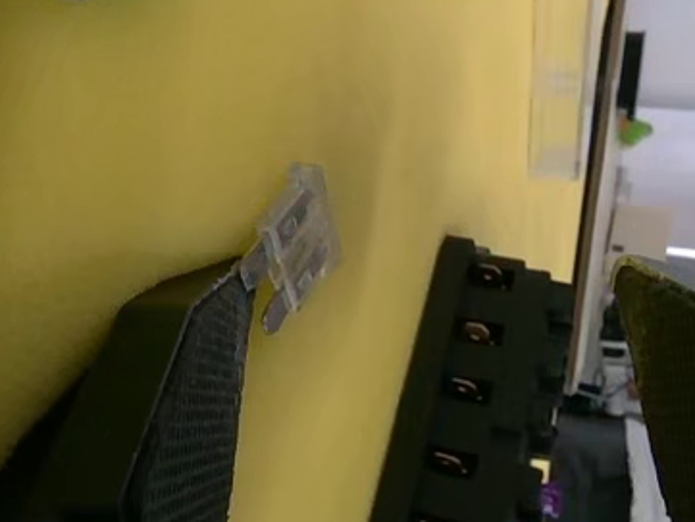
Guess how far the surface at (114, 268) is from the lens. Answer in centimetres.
7.5 cm
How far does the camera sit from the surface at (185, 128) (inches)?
3.2 in
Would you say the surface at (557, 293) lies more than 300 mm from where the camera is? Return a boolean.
False
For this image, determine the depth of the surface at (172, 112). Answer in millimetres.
79 mm
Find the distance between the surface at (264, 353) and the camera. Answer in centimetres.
10.7 cm
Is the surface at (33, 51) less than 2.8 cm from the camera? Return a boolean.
False
